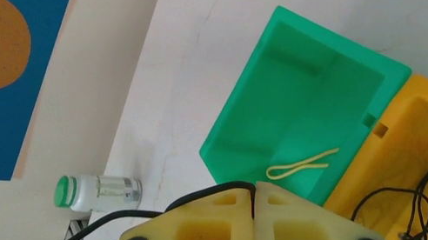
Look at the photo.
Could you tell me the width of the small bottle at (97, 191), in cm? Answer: 5 centimetres
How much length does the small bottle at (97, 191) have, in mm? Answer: 114 millimetres
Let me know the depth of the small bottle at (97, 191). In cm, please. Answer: 46 centimetres
